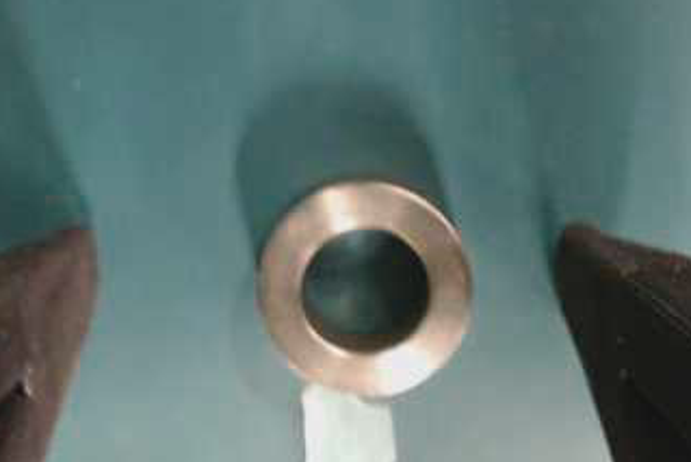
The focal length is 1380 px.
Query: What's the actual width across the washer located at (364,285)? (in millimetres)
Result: Approximately 23 mm.
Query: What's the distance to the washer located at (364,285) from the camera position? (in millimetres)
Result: Close to 151 mm.
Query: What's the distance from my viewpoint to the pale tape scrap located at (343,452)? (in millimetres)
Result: Looks like 155 mm.
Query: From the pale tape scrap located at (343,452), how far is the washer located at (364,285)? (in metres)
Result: About 0.020 m, straight-line.
